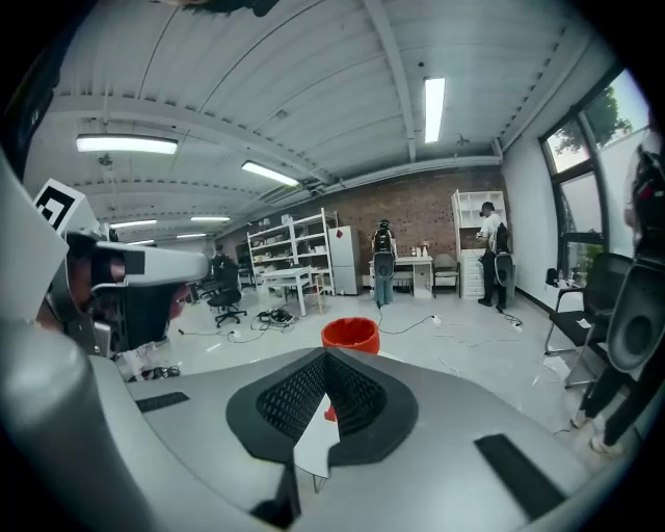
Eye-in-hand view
> What distance is point column 306, row 166 from the camera at? Round it.
257cm.
> Compute the depth of point column 451, row 288 in camera coordinates. Round it.
266cm.
> How much distance lies between point column 453, row 143 and point column 401, row 159, point to point? Round it.
106cm.
> Estimate the camera's range to point column 398, row 321. Round it.
192cm.
> What's the range from the camera to point column 453, row 143? Round it.
192cm.
> Compute the norm of the vector from point column 306, row 166 to point column 398, row 321. Round it.
298cm.
> distance camera point column 401, row 159
Round it.
267cm.
> Distance of point column 204, row 326 from the lens? Round it.
230cm.
